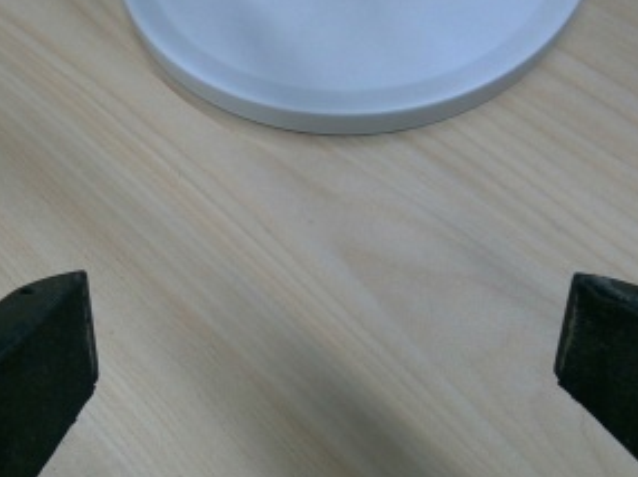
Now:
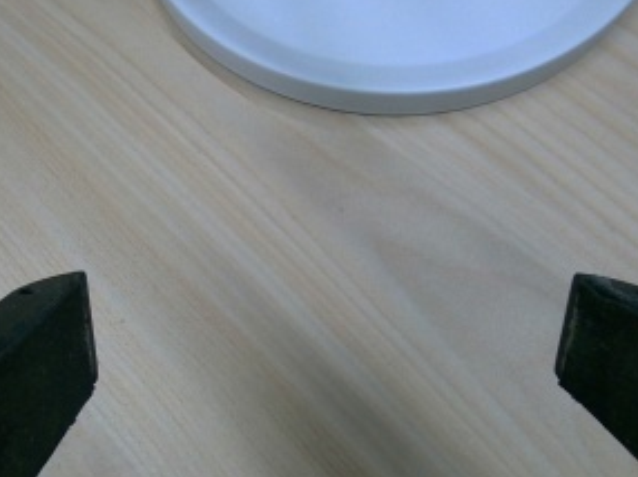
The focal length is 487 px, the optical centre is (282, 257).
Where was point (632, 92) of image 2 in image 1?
[570, 106]
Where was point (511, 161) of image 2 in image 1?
[464, 172]
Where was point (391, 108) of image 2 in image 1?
[353, 128]
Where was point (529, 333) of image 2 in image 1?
[487, 326]
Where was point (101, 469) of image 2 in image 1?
[93, 470]
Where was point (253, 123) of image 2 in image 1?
[228, 147]
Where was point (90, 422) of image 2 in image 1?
[82, 427]
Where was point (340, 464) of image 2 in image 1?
[316, 456]
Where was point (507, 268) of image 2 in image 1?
[464, 268]
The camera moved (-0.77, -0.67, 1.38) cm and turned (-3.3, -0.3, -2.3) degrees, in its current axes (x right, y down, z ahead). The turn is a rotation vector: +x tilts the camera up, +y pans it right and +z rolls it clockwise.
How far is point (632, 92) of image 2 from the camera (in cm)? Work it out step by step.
Same point in image 1: (570, 106)
Lens distortion: small
With the camera's turn undone = (570, 106) rotated by (3.3, 0.3, 2.3) degrees = (586, 86)
Disparity in x = 586 - 632 = -46 px
Pixels from centre = 586 - 282 = 304 px
Depth = (focal length * move right - pixels from centre * move ahead) / disparity = (487 * (-0.77) - 304 * 1.38) / (-46) = (-374.99 - 419.52) / (-46) = -794.51 / (-46) = 17.3 cm
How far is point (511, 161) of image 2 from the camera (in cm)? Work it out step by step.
Same point in image 1: (464, 172)
Lens distortion: small
With the camera's turn undone = (464, 172) rotated by (3.3, 0.3, 2.3) degrees = (473, 150)
Disparity in x = 473 - 511 = -38 px
Pixels from centre = 473 - 282 = 191 px
Depth = (focal length * move right - pixels from centre * move ahead) / disparity = (487 * (-0.77) - 191 * 1.38) / (-38) = (-374.99 - 263.58) / (-38) = -638.57 / (-38) = 16.8 cm
